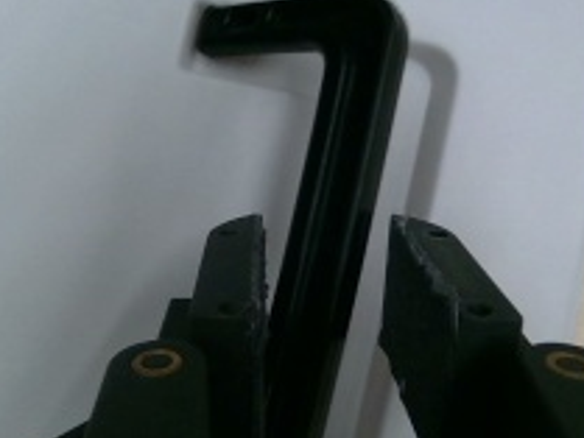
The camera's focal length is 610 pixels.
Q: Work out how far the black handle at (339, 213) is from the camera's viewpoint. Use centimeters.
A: 10.1 centimeters
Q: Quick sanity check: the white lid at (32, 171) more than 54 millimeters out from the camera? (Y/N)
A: Y
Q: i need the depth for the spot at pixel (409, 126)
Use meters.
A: 0.135 meters
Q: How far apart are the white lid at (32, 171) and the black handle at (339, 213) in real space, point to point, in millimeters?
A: 74 millimeters
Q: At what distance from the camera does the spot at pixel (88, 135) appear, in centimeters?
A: 13.3 centimeters
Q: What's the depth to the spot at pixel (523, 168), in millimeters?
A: 128 millimeters
